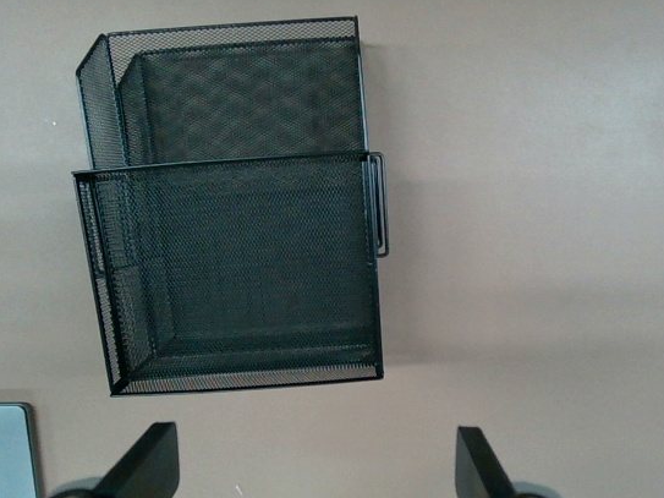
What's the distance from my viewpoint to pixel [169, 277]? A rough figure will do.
22 inches
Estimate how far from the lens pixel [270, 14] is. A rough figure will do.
21 inches
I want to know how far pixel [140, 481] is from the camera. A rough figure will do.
5 inches
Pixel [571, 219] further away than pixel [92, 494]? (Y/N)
Y
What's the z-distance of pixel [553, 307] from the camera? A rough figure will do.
22 inches
